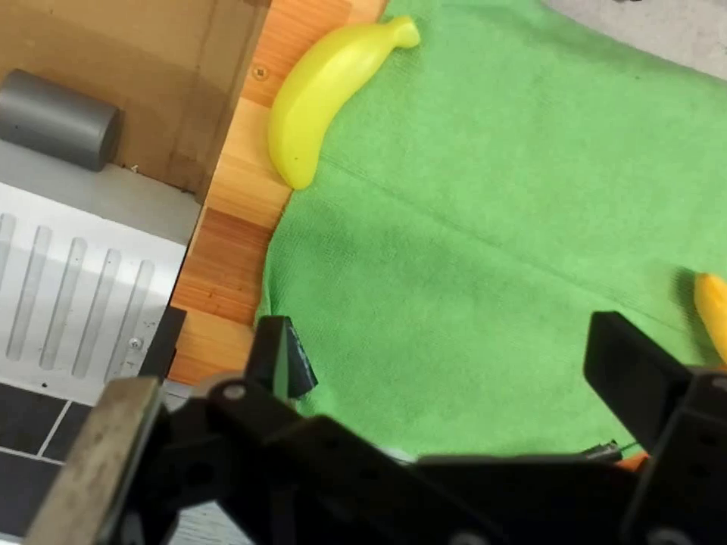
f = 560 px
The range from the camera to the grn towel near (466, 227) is 29.7 cm.
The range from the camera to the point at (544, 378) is 33.8 cm.
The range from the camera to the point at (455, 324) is 31.5 cm.
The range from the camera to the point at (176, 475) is 11.0 cm.
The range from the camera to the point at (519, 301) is 31.7 cm.
